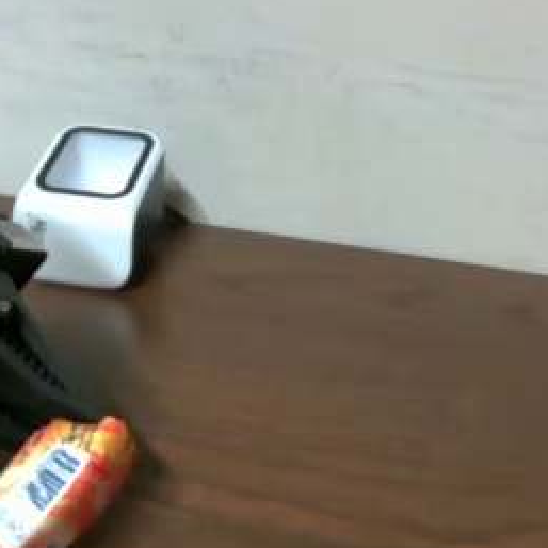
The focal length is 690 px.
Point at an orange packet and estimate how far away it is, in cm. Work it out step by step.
Location: (56, 487)
Opposite edges: (17, 456), (93, 524)
Span in the image = √((93 − 17)² + (524 − 456)²) = 102 px
Physical span ≈ 4.0 cm
Depth = focal length × physical span ÷ span in the image = 690 × 4.0 ÷ 102 = 27.1 cm
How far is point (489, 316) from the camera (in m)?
0.525
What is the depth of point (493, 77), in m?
0.539
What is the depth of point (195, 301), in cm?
50.2
